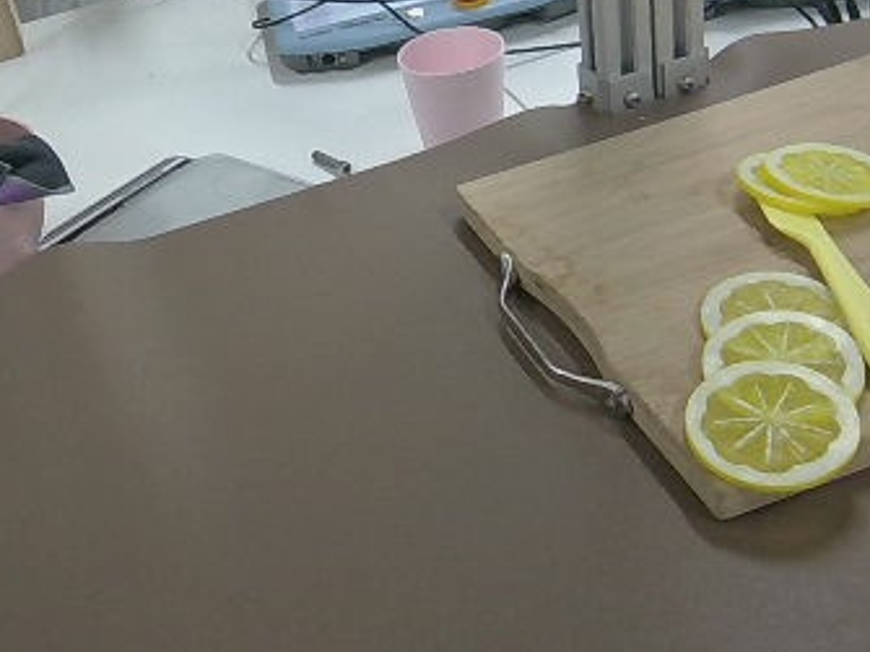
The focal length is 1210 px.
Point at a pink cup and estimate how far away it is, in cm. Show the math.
Pixel: (453, 66)
Opposite edges: (409, 94), (502, 69)
Span in the image = √((502 − 409)² + (94 − 69)²) = 96 px
Real span ≈ 6.6 cm
Distance from the camera = focal length × real span / span in the image = 1210 × 6.6 / 96 = 83.2 cm
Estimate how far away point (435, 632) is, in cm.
41.7
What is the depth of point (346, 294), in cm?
59.4
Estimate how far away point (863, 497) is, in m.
0.429
